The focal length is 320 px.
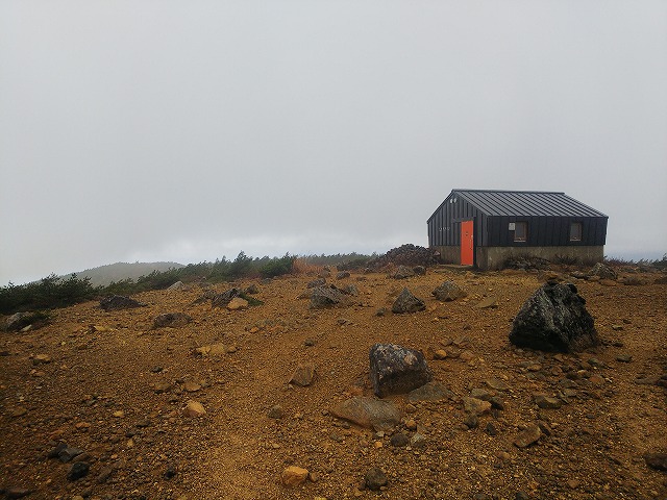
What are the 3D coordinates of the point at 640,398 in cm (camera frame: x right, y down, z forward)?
(413, 200, 425)

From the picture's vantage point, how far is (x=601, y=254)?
68.5ft

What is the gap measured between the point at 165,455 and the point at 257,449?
1.07 m

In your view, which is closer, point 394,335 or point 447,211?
point 394,335

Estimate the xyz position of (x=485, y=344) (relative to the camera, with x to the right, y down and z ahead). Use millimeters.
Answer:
(2904, 1807, 6059)

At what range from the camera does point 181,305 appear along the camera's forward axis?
10047mm

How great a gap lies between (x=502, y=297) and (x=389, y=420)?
22.3ft

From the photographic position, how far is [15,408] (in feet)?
14.2

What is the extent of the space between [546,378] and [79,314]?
426 inches

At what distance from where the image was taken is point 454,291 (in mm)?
9375

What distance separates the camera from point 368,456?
360cm

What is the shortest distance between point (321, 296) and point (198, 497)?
21.1ft

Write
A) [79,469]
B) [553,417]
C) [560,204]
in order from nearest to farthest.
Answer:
[79,469] < [553,417] < [560,204]

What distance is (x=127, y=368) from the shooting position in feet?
18.4

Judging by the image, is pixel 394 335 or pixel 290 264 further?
pixel 290 264

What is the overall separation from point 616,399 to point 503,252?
52.5 feet

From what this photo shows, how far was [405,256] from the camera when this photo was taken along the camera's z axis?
2245 centimetres

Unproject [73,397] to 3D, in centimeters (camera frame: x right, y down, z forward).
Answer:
(-385, 218, 468)

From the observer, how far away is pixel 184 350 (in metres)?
6.39

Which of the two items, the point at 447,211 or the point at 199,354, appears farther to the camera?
the point at 447,211

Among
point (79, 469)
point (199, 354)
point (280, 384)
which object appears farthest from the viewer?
point (199, 354)

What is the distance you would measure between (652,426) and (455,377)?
223 centimetres

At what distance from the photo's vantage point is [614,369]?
5008 mm
